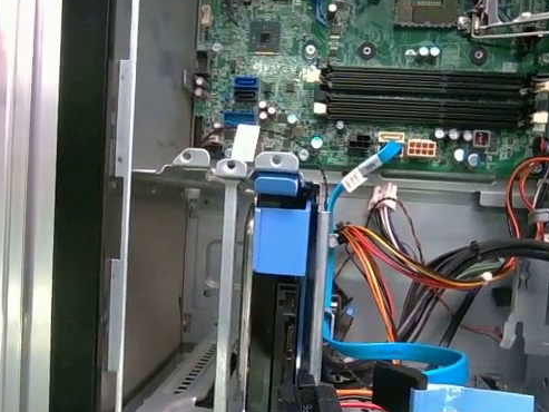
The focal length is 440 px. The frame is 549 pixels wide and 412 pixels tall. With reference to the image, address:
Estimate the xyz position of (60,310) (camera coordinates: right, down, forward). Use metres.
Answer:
(-0.082, 0.040, 0.167)

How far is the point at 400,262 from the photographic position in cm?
26.5

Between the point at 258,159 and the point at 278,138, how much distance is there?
5.76 inches

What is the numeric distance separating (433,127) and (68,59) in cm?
23.3

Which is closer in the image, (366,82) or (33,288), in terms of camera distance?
(366,82)

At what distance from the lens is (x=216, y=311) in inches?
13.21

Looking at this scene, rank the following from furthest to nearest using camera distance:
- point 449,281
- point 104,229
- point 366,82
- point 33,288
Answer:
point 33,288 > point 366,82 > point 449,281 > point 104,229

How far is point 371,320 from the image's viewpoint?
1.063 ft

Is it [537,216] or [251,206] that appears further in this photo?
[537,216]

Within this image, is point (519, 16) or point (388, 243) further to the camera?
point (519, 16)

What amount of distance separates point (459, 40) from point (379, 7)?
0.197 ft

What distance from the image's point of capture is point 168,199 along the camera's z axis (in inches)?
11.58

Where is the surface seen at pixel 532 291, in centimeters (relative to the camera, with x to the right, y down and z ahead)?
(15.6, 5.1, 25.9)

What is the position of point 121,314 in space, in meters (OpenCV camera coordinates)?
(-0.060, 0.043, 0.172)

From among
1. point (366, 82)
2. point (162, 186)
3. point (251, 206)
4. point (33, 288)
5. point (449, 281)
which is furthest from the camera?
point (33, 288)

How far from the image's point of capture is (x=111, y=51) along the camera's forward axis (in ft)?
0.559

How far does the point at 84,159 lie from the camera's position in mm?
168

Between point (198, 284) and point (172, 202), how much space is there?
0.073 meters

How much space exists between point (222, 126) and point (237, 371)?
0.620ft

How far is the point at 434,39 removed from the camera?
30.9 centimetres

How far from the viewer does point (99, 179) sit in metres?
0.168

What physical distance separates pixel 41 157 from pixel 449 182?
31.7 cm

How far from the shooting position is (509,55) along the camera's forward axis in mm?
303
